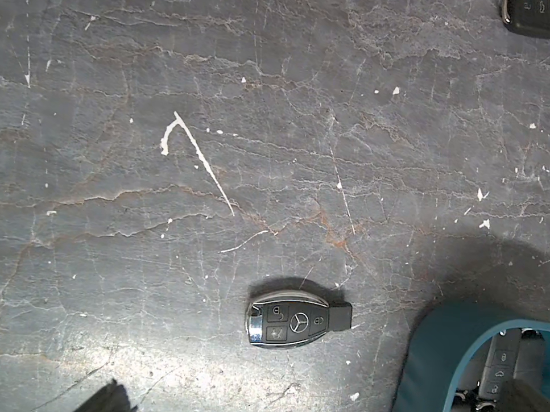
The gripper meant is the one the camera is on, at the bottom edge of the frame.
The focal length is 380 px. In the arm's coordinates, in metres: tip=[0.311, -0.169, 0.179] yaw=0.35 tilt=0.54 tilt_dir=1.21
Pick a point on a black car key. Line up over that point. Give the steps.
Black car key: pixel (536, 10)
Going straight down, the gripper lands at: (221, 260)
Gap right in the image ≈ 0.240 m
Gap up in the image ≈ 0.170 m
Image right, in the arm's axes = (cos(yaw), sin(yaw)) = (cos(0.35), sin(0.35)) = (0.939, 0.343)
Image up, in the arm's axes = (-sin(yaw), cos(yaw)) = (-0.343, 0.939)
Move = gap right * image right + gap up * image up = 0.240 * (0.939, 0.343) + 0.170 * (-0.343, 0.939) = (0.167, 0.242) m
Target = tip + move = (0.311, -0.169) + (0.167, 0.242) = (0.478, 0.073) m
Distance to move = sqrt(0.167^2 + 0.242^2) = 0.294 m
Lined up to begin with (within 0.02 m)? 0.294 >= 0.02, so no
